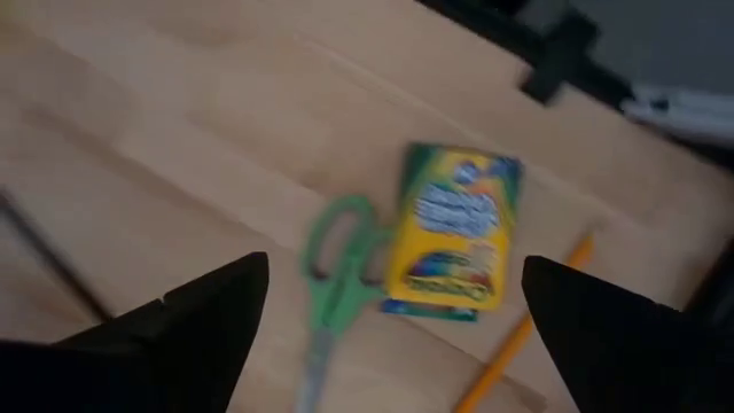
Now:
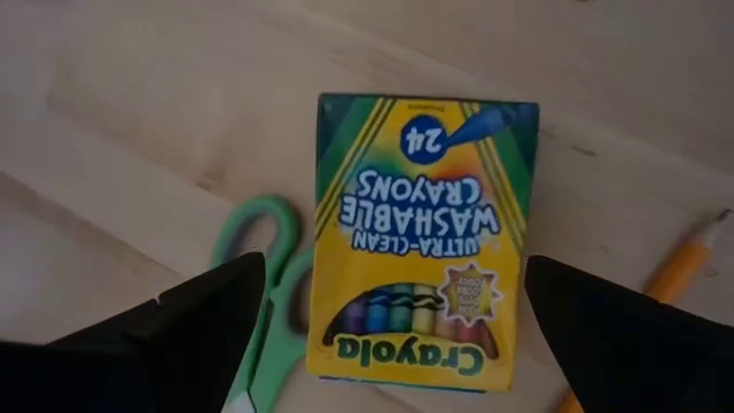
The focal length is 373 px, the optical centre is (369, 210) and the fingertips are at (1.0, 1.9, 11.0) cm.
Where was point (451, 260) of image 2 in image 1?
[473, 239]
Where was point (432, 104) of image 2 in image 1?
[471, 155]
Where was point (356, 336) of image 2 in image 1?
[418, 278]
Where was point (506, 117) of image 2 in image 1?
[507, 167]
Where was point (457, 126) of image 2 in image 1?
[483, 168]
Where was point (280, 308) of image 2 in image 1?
[357, 267]
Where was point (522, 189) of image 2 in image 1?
[512, 204]
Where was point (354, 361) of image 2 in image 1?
[417, 291]
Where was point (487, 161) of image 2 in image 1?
[496, 187]
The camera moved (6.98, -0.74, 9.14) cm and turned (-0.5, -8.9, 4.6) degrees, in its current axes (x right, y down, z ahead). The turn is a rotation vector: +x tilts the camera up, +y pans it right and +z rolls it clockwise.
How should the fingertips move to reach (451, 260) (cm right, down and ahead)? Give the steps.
Match in image 1: (473, 239)
Lens distortion: small
Without the rotation = (473, 239) rotated by (0.5, 8.9, -4.6) degrees = (541, 226)
Disparity in x = 541 - 451 = 90 px
Pixels from centre = 541 - 369 = 172 px
Depth = (focal length * move right - pixels from centre * move ahead) / disparity = (373 * 6.98 - 172 * 9.14) / 90 = (2603.54 - 1572.08) / 90 = 1031.46 / 90 = 11.5 cm
Right of the camera = (x - centre x) * depth / focal length = (451 - 369) * 11.5 / 373 = 2.5 cm
Down from the camera = (y - centre y) * depth / focal length = (260 - 210) * 11.5 / 373 = 1.5 cm
Offset = (right, down, depth) - fingertips = (2.5, 1.5, 11.5) - (1.0, 1.9, 11.0) = (1.5, -0.4, 0.5) cm
Between the fingers? maybe
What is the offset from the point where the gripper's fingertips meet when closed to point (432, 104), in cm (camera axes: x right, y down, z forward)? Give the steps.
Match in image 1: (471, 155)
Lens distortion: small
Without the rotation = (471, 155) rotated by (0.5, 8.9, -4.6) degrees = (531, 138)
Disparity in x = 531 - 432 = 99 px
Pixels from centre = 531 - 369 = 162 px
Depth = (focal length * move right - pixels from centre * move ahead) / disparity = (373 * 6.98 - 162 * 9.14) / 99 = (2603.54 - 1480.68) / 99 = 1122.86 / 99 = 11.3 cm
Right of the camera = (x - centre x) * depth / focal length = (432 - 369) * 11.3 / 373 = 1.9 cm
Down from the camera = (y - centre y) * depth / focal length = (104 - 210) * 11.3 / 373 = -3.2 cm
Offset = (right, down, depth) - fingertips = (1.9, -3.2, 11.3) - (1.0, 1.9, 11.0) = (0.9, -5.1, 0.3) cm
Between the fingers? no
